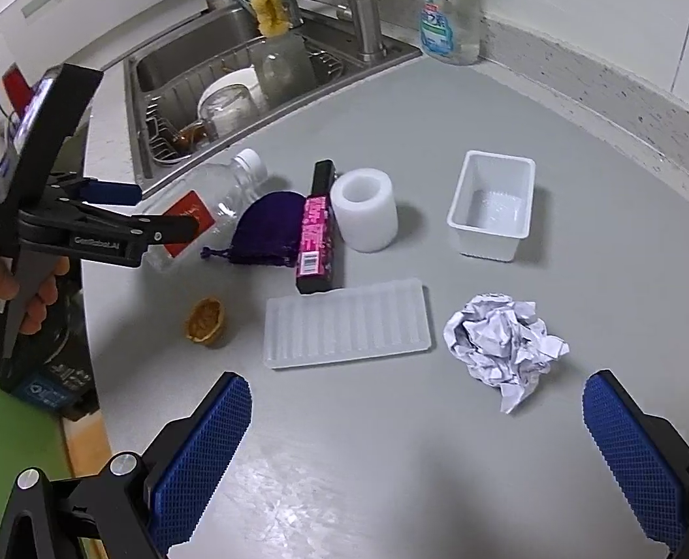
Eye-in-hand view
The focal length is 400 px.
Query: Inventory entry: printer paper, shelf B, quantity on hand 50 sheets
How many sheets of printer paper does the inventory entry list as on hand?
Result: The entry lists 50 sheets of printer paper on hand.
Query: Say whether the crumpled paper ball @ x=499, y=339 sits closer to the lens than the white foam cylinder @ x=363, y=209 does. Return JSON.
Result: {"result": true}
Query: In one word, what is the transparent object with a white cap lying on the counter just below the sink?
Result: Bottle
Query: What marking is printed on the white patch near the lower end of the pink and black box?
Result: A barcode
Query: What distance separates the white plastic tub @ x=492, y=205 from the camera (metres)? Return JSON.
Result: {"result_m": 0.293}
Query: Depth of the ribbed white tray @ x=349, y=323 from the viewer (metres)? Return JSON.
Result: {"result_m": 0.256}
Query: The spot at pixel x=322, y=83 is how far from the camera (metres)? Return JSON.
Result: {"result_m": 0.501}
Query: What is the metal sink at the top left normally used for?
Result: It is normally used for washing dishes.
